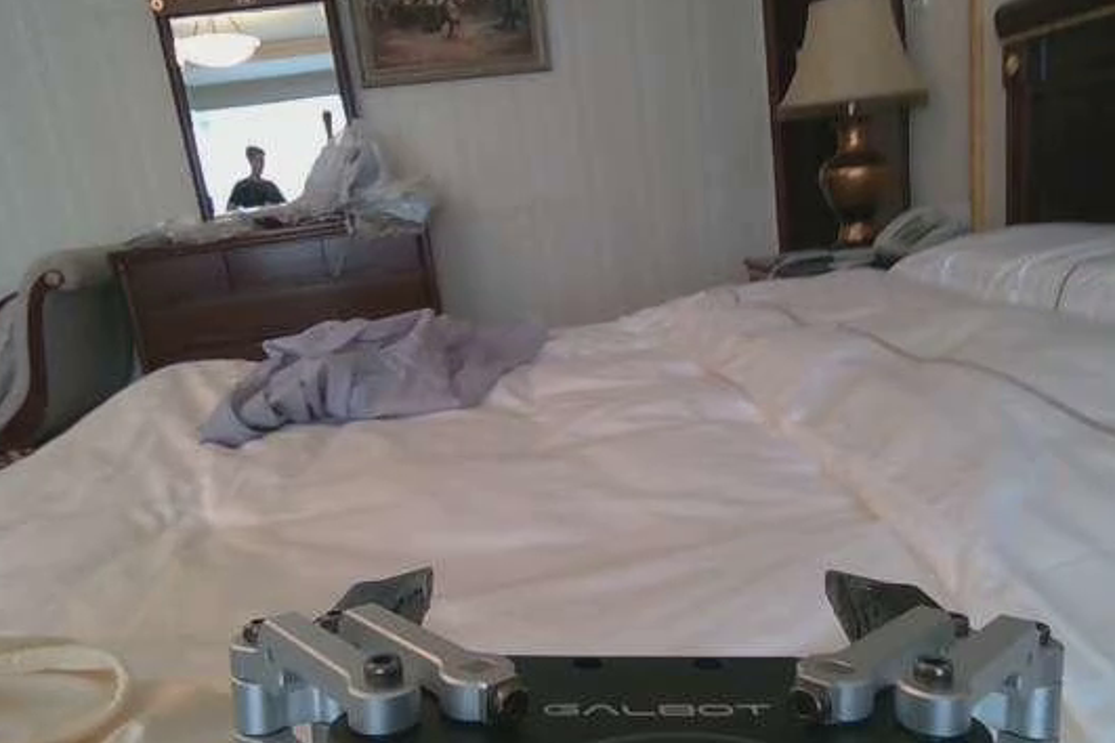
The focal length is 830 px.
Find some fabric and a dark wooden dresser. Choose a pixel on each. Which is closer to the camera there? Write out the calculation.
Fabric: pixel (410, 364), depth ≈ 127.4 cm
Dark wooden dresser: pixel (204, 301), depth ≈ 307.9 cm
Compare the depths: 127.4 < 307.9
Answer: fabric
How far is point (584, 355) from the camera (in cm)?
153.4
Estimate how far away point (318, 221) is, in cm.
311.4
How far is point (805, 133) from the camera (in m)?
3.594
